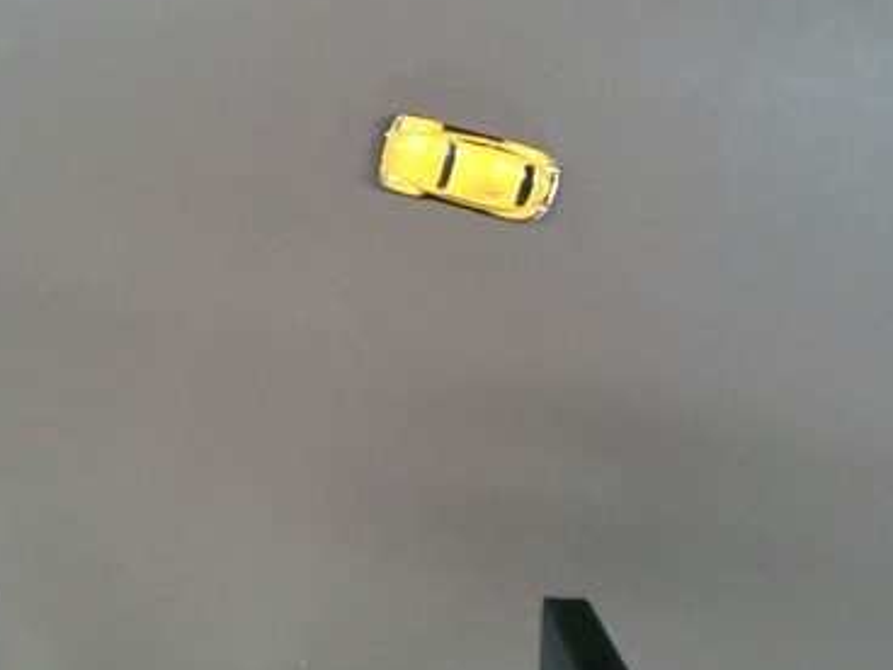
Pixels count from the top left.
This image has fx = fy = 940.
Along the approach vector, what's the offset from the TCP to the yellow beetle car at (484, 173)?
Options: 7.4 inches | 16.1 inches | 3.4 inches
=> 16.1 inches
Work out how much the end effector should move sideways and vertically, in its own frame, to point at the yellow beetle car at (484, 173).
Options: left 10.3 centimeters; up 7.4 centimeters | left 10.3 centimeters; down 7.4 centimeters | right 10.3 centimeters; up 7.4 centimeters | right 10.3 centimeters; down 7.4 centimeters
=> right 10.3 centimeters; up 7.4 centimeters
